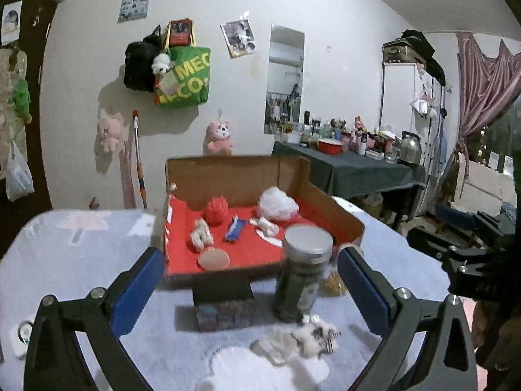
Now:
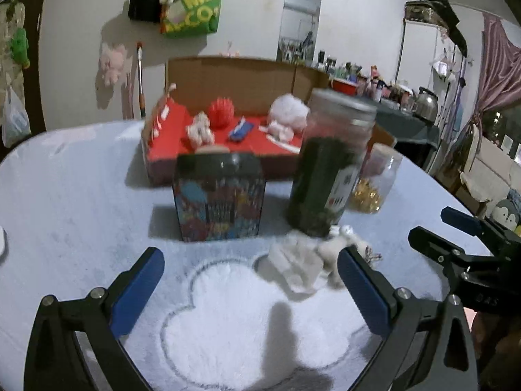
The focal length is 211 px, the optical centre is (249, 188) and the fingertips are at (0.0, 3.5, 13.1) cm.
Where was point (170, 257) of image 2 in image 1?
[193, 343]
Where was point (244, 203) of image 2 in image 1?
[241, 312]
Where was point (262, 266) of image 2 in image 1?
[256, 347]
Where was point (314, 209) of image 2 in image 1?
[290, 308]
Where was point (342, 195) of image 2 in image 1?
[309, 299]
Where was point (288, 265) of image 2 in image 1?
[271, 348]
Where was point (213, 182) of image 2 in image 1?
[220, 304]
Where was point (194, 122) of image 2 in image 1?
[196, 227]
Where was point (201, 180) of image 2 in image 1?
[212, 303]
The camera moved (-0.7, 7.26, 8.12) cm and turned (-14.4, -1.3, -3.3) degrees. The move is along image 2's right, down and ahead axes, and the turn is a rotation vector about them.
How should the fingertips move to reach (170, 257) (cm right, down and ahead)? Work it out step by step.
Same point in image 1: (193, 343)
Lens distortion: too large to triangulate
Estimated depth ≈ 15.4 cm
Right of the camera ≈ -6.3 cm
Down from the camera ≈ 5.6 cm
Offset = (right, down, depth) − fingertips = (-6.3, 5.6, 15.4) − (0.0, 3.5, 13.1) = (-6.3, 2.1, 2.3) cm
If I closed now, would that point be between the fingertips? no
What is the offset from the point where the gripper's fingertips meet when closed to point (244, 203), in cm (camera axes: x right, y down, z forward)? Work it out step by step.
Same point in image 1: (241, 312)
Lens distortion: too large to triangulate
Estimated depth ≈ 15.8 cm
Right of the camera = (x − centre x) × depth / focal length = (244 − 249) × 15.8 / 211 = -0.4 cm
Down from the camera = (y − centre y) × depth / focal length = (203 − 188) × 15.8 / 211 = 1.1 cm
Offset = (right, down, depth) − fingertips = (-0.4, 1.1, 15.8) − (0.0, 3.5, 13.1) = (-0.4, -2.4, 2.7) cm
If I closed now, would that point be between the fingertips? no
